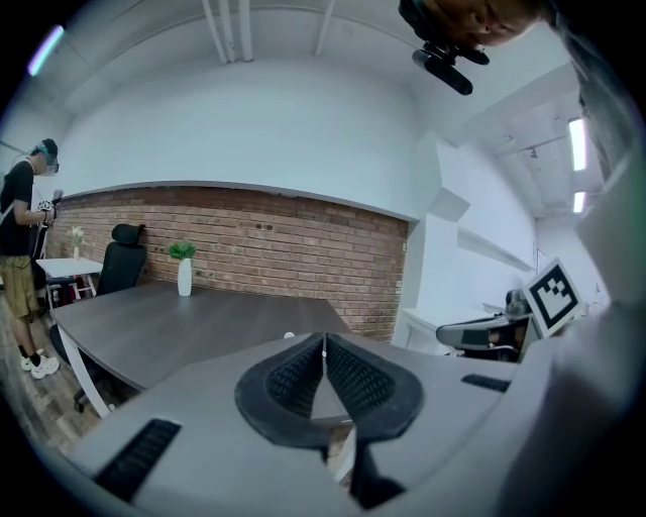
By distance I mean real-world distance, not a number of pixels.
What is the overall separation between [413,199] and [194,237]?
5.285 feet

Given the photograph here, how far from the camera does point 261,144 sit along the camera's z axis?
797mm

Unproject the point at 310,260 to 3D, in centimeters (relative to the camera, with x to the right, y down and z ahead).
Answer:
(-8.2, 1.1, 101.5)

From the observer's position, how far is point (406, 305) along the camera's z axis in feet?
3.583

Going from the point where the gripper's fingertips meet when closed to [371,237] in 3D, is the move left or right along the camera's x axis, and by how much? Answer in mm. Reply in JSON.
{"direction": "right", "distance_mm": 361}

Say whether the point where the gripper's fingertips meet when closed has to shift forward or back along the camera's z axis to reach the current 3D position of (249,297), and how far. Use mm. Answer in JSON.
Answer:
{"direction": "forward", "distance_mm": 742}

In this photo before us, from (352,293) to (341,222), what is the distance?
1.693 ft

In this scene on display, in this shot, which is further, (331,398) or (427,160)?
(427,160)

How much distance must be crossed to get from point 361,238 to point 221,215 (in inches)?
38.81

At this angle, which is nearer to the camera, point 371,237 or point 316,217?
point 316,217

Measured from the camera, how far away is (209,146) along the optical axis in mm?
723

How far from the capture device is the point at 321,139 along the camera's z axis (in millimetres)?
874

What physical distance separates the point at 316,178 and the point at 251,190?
1.437 feet

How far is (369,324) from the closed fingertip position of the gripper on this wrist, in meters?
1.181

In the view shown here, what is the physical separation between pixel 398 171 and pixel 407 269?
2.547 ft

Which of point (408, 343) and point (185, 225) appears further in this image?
point (408, 343)

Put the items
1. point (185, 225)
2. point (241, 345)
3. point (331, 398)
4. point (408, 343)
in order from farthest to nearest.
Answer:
point (408, 343)
point (185, 225)
point (241, 345)
point (331, 398)

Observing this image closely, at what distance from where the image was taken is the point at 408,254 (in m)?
1.151

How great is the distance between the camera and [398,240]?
115.8cm

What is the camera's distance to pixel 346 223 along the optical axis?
106.2 cm

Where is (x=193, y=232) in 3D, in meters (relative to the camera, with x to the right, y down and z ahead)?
(-0.873, -0.174, 0.844)

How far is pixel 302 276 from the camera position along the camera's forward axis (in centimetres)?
100.6

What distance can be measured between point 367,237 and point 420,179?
2.172 feet

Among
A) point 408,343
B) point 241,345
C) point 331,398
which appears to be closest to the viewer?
point 331,398

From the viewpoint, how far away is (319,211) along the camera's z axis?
1.018 m

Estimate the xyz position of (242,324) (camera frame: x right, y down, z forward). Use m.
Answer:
(-0.310, 0.258, 0.526)

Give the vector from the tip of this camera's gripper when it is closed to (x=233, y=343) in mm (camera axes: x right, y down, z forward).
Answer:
(-284, 213, 289)
